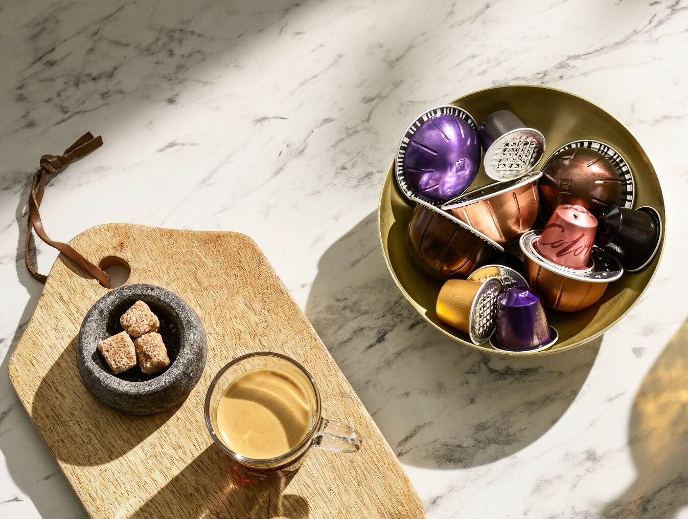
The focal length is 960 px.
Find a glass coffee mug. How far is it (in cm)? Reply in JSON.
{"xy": [276, 412], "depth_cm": 57.0}
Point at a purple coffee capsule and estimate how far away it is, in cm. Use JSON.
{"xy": [439, 155], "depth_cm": 60.3}
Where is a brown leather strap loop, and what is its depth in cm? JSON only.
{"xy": [38, 196], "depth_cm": 65.5}
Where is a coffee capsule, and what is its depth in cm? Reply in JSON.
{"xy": [566, 279], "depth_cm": 57.2}
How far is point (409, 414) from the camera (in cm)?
63.1
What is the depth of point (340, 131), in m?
0.673
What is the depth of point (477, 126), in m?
0.625
